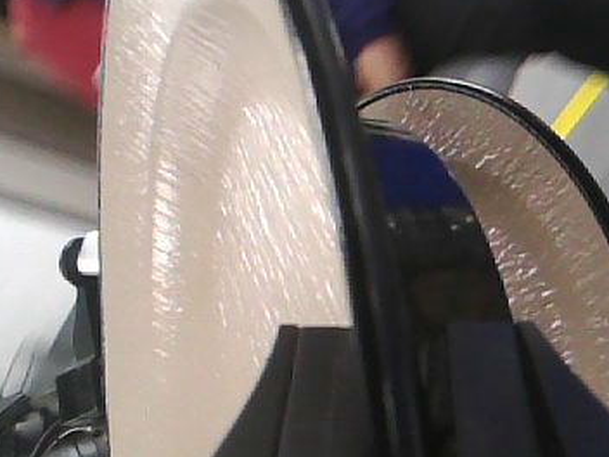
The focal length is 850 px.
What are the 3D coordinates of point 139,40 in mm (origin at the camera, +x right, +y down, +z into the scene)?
(-44, -51, 237)

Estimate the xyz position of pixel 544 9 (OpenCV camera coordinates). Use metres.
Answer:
(0.381, -0.349, 1.322)

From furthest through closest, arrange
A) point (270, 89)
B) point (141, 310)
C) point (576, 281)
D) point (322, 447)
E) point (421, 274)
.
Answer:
1. point (141, 310)
2. point (576, 281)
3. point (270, 89)
4. point (421, 274)
5. point (322, 447)

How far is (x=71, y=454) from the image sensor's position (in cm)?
58.6

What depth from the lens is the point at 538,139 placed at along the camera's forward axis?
0.225 meters

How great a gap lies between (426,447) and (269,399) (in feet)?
0.060

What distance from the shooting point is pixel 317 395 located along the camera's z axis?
9.8 cm

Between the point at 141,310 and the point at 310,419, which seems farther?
the point at 141,310

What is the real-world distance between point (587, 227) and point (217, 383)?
4.16 inches

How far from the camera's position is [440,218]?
0.127m

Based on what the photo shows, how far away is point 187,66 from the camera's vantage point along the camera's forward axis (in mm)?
222

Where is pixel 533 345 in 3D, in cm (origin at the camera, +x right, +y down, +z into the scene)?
(2.8, 1.4, 10.5)

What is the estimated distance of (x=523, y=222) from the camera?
235mm

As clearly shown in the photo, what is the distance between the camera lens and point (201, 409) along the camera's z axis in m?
0.238

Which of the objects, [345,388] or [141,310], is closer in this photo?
[345,388]

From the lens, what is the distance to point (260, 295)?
20.7cm

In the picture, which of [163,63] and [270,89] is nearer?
[270,89]

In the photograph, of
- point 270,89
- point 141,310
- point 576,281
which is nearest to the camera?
point 270,89

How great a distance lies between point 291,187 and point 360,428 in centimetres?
9.9

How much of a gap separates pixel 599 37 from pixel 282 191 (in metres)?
1.255

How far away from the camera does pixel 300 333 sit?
0.111 m

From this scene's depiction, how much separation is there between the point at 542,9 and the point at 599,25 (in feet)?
0.311

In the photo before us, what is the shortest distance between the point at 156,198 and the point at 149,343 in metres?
0.043
